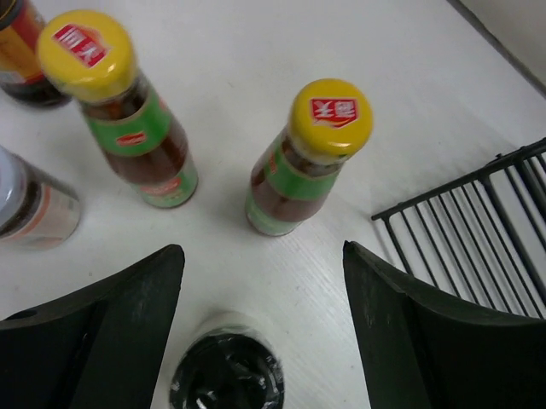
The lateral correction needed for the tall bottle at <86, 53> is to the left.
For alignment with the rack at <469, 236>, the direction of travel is right.
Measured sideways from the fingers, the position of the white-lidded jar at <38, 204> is six inches left.
